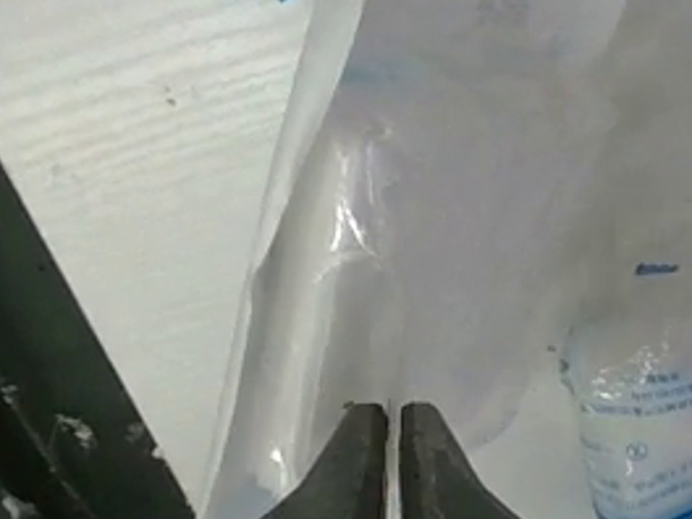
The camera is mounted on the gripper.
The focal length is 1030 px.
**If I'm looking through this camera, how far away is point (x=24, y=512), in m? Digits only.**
0.283

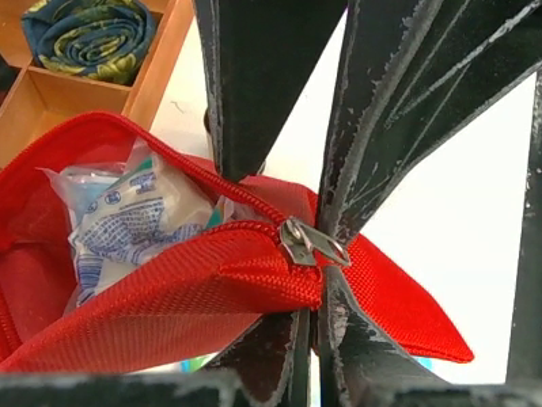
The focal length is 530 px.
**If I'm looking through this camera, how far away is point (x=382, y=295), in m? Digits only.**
0.159

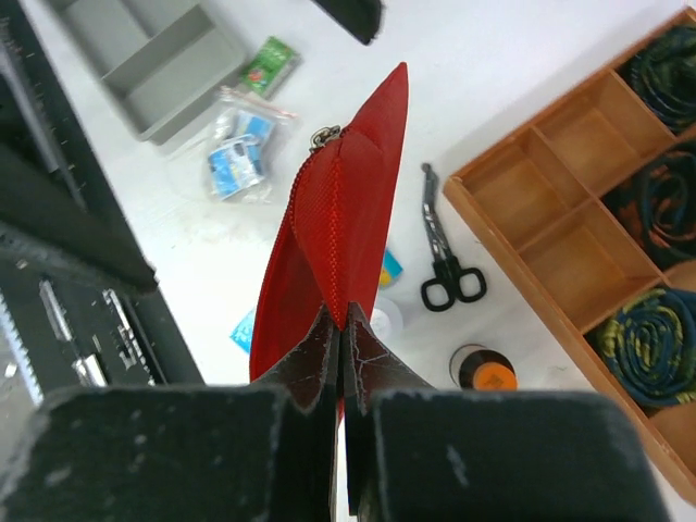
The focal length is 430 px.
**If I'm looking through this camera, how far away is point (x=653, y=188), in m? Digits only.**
0.343

